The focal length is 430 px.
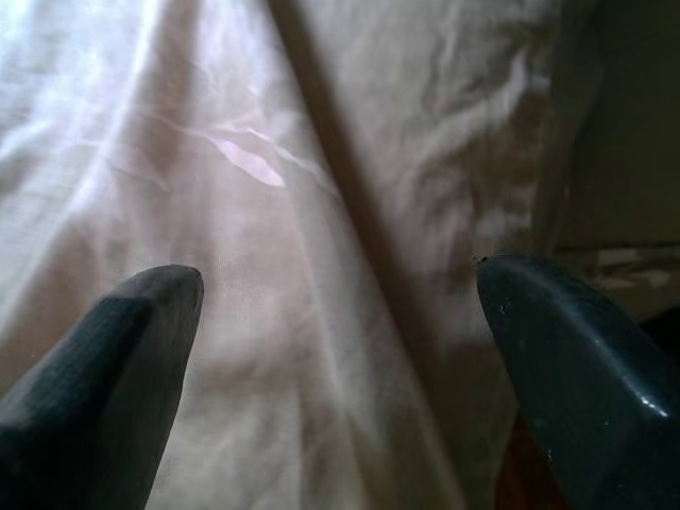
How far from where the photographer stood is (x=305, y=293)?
13.6cm

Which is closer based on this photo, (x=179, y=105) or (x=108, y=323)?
(x=108, y=323)

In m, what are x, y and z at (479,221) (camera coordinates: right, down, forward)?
(0.049, -0.009, 0.145)

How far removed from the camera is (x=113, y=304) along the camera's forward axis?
0.07m

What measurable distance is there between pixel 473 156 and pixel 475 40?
0.04 m

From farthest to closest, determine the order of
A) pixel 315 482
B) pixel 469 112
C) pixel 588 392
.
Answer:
1. pixel 469 112
2. pixel 315 482
3. pixel 588 392

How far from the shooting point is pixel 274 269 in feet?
0.47

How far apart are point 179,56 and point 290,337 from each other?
4.86 inches

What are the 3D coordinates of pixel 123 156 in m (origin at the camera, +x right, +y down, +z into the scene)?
(-0.080, -0.035, 0.161)

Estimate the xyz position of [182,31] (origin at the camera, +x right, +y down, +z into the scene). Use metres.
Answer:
(-0.064, -0.090, 0.175)

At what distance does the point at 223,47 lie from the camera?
0.17 m

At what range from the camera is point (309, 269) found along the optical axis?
13.8 centimetres

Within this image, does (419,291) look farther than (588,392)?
Yes

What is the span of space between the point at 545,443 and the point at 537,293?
0.090 ft

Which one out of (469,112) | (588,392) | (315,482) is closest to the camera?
(588,392)

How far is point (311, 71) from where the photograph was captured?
6.19 inches

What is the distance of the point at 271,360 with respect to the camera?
0.433 feet

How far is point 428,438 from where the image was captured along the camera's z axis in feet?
0.38

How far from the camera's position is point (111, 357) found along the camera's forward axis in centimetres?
6.1

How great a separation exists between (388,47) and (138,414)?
0.14 meters

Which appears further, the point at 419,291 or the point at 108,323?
the point at 419,291

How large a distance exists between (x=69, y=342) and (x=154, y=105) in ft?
0.43

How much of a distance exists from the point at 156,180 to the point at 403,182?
91 millimetres
